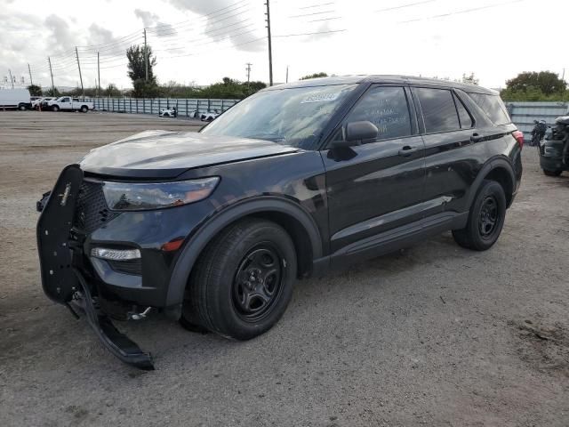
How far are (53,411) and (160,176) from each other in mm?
1324

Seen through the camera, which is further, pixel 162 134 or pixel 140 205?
pixel 162 134

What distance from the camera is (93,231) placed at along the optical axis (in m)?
2.63

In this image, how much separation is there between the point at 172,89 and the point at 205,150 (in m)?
66.2

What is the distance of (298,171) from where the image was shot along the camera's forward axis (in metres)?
3.08

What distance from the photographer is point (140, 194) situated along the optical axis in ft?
8.45

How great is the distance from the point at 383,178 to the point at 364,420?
6.09 ft

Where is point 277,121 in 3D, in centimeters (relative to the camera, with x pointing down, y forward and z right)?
(-73, 367, -5)

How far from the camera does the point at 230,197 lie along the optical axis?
8.96ft

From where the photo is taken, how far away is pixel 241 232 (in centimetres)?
283

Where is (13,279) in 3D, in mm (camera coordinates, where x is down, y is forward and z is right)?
(565, 3955, -2310)

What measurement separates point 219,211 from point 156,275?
0.50 meters

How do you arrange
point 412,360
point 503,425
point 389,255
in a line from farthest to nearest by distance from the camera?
1. point 389,255
2. point 412,360
3. point 503,425

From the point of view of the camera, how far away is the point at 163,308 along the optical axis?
2.64 metres

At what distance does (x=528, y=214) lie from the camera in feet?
21.9

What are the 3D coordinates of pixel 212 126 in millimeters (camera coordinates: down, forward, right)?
(-791, 4230, -653)

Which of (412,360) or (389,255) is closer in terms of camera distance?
(412,360)

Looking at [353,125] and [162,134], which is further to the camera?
[162,134]

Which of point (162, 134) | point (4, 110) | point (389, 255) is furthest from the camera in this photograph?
point (4, 110)

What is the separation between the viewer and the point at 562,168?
9.52 meters

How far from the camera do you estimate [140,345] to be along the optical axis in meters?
2.99

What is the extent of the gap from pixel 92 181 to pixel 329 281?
2.20 metres

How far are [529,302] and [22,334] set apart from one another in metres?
3.77
